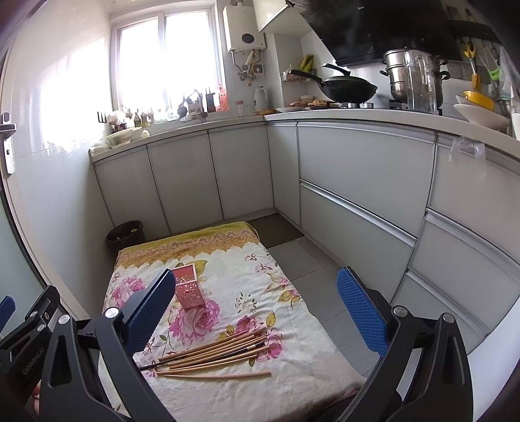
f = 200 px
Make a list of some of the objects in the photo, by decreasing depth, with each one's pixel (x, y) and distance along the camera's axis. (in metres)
- white electric kettle: [260, 100]; 1.581 m
- brown floor mat: [273, 229]; 1.428 m
- white bowl: [123, 137]; 1.142 m
- black trash bin: [130, 233]; 1.128 m
- black wok: [345, 88]; 0.759 m
- wooden chopstick: [214, 354]; 0.363 m

